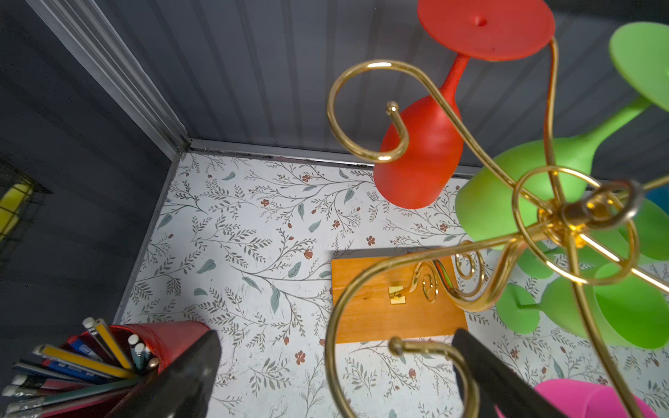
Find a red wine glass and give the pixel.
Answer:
(423, 152)

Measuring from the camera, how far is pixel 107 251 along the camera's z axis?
1.256ft

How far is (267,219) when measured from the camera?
44.1cm

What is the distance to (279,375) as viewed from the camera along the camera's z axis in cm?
35.0

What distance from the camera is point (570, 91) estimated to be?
35.9cm

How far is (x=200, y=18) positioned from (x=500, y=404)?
43.7cm

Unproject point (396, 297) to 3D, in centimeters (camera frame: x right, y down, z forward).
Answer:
(10.0, 13.4, 38.3)

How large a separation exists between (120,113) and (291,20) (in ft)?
1.064

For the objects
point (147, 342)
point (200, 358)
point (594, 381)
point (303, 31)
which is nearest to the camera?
point (200, 358)

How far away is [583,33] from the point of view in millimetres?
291

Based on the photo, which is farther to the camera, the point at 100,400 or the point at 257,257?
the point at 257,257

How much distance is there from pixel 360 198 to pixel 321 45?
250mm

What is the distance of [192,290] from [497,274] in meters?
0.423

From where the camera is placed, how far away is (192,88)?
0.407 metres

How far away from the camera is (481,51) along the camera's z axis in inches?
4.89

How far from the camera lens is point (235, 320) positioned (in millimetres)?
374

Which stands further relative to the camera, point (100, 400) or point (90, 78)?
point (90, 78)

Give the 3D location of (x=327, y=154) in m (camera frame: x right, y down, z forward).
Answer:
(-0.017, -0.111, 0.513)
